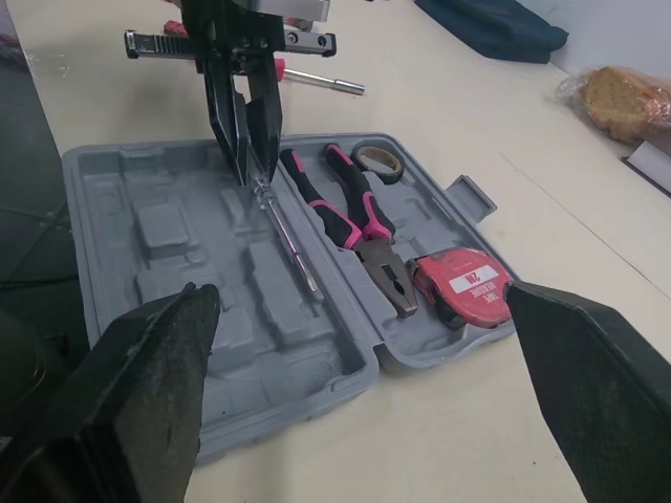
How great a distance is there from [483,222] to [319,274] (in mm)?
180

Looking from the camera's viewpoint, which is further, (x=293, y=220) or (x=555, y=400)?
(x=293, y=220)

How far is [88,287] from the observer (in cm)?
18.4

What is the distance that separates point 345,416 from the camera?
0.208 metres

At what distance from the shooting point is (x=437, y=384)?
0.234 meters

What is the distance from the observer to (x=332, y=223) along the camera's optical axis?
0.266 m

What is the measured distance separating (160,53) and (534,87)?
59.0cm

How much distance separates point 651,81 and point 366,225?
0.535 metres

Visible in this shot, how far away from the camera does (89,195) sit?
0.793 ft

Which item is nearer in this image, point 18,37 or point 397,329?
point 397,329

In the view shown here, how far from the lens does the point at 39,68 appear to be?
343 mm

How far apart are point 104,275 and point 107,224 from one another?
4.1 centimetres

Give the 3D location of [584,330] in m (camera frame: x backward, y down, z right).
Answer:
(-0.069, 0.013, 0.042)

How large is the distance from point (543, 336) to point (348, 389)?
0.435ft

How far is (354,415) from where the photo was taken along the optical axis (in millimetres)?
210

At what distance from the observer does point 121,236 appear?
0.756ft

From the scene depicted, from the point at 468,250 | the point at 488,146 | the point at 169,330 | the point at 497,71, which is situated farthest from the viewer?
the point at 497,71

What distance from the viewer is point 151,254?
224mm

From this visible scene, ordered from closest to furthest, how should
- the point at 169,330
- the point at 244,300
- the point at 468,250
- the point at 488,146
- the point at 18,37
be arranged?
the point at 169,330
the point at 244,300
the point at 468,250
the point at 18,37
the point at 488,146

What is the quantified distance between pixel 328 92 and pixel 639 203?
1.233 feet

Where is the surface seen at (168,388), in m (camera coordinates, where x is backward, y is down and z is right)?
(-0.066, 0.021, -0.027)

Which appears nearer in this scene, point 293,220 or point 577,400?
point 577,400

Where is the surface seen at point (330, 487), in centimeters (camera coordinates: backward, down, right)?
(-18.7, 10.6, -0.2)
